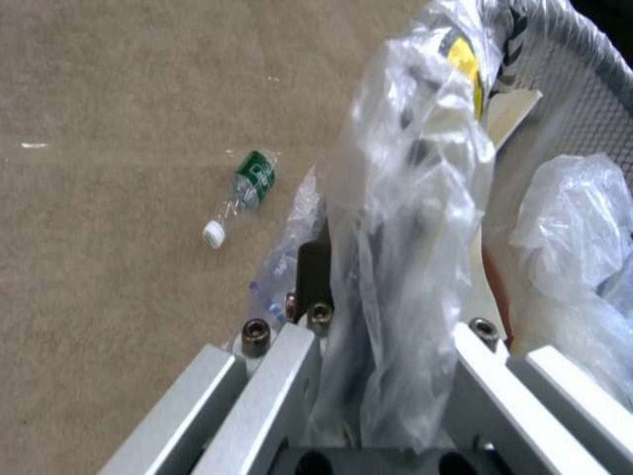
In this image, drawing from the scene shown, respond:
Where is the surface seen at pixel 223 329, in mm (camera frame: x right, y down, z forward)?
(-138, 104, 480)

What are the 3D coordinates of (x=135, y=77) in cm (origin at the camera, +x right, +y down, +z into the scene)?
(-31.9, -21.1, 56.7)

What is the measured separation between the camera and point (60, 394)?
0.38 meters

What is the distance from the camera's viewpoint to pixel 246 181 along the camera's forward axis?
552mm

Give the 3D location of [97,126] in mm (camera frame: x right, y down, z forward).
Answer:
(-350, -132, 514)

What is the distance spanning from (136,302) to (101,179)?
0.16 m

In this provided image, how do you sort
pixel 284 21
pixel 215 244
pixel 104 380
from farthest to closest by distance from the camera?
pixel 284 21, pixel 215 244, pixel 104 380

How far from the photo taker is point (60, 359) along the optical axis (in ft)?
1.29

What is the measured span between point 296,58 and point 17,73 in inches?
20.02

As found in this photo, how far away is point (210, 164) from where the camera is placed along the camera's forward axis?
22.10 inches

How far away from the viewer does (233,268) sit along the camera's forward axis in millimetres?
516

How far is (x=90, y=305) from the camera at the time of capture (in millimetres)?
426

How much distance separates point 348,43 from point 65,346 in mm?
783

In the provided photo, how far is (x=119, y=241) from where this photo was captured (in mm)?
468

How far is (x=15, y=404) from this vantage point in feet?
1.20

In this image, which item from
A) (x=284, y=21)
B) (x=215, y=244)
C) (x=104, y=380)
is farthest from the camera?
(x=284, y=21)

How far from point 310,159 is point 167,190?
268mm

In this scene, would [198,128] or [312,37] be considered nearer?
[198,128]

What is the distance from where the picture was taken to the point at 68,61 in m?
0.54

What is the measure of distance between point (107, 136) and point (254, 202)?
0.24m

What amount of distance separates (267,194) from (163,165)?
0.574 feet

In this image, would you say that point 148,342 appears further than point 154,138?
No
